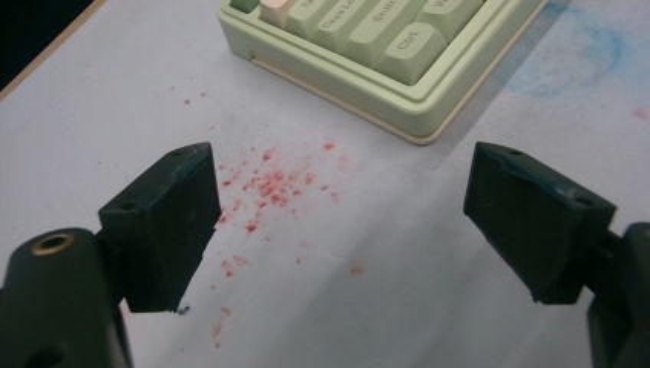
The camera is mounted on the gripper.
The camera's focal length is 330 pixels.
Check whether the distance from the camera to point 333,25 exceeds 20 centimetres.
No.

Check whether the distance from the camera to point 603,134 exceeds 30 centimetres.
No.

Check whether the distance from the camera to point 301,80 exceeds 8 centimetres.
Yes.

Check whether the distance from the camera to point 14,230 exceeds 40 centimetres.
No.

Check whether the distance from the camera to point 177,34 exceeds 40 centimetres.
No.

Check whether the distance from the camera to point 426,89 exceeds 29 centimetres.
No.

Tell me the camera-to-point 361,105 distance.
14.3 centimetres or so.

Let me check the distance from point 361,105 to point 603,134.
Around 8.7 centimetres, point to point.

